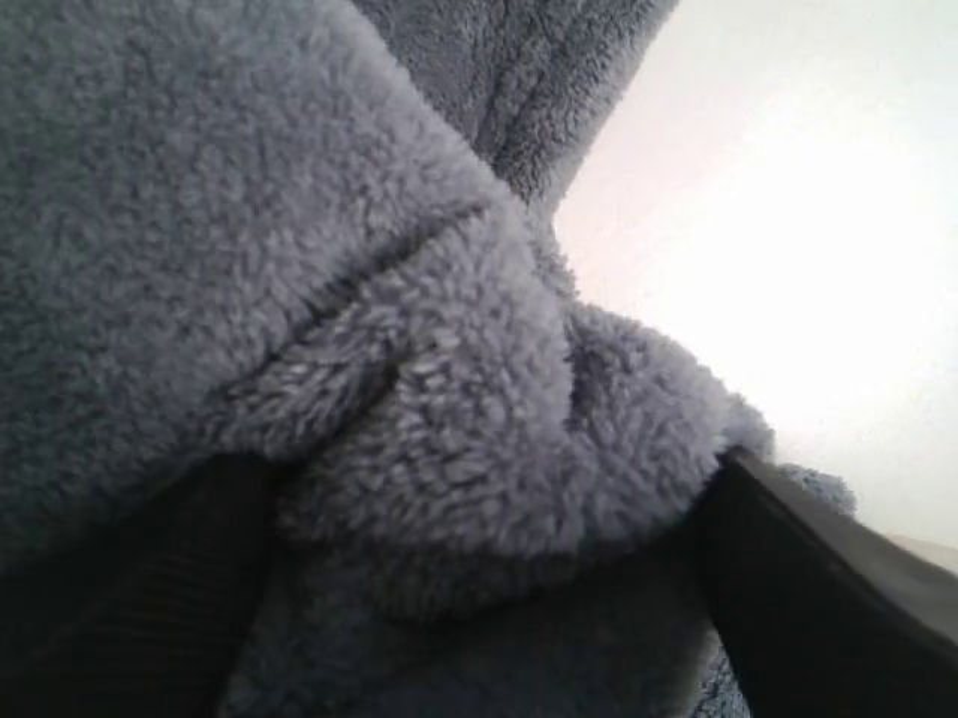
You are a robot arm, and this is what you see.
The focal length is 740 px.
Tell me the sideways offset of the towel seen at (451, 406) relative to the end effector. -> 0.005 meters left
Tell me the up/down offset of the towel seen at (451, 406) relative to the end effector's line of sight in the wrist image. -> 0.031 meters up
Give me the depth of the towel seen at (451, 406). -> 0.094 meters
